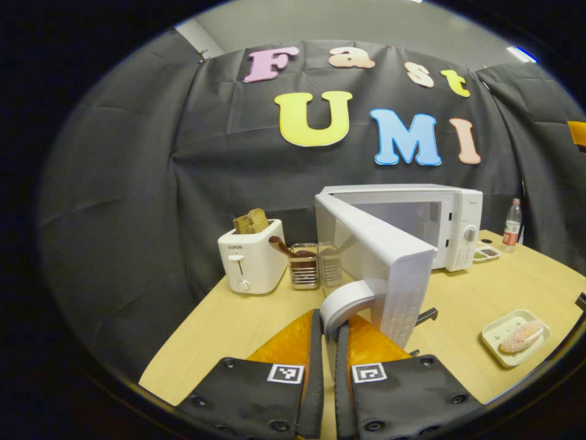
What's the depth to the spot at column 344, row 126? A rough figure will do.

74 cm

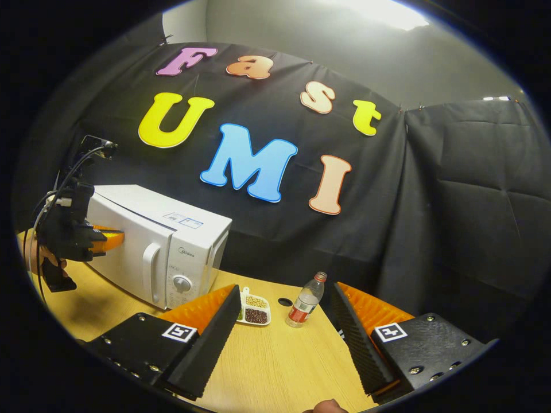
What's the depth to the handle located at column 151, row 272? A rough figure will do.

27 cm

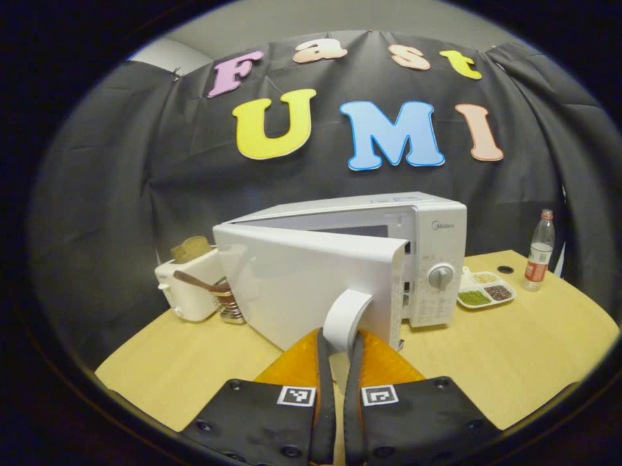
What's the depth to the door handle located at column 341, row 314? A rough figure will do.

12 cm

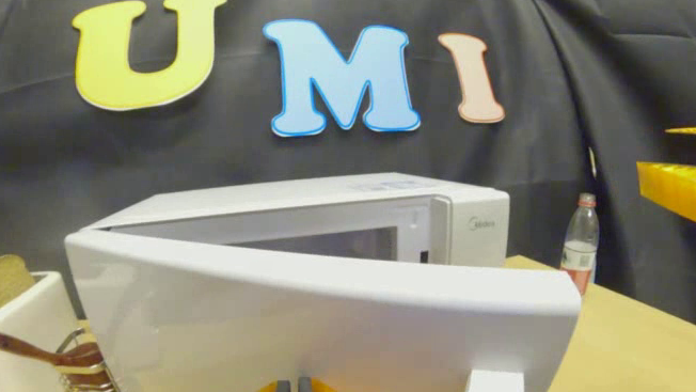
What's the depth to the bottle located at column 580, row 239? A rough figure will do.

52 cm

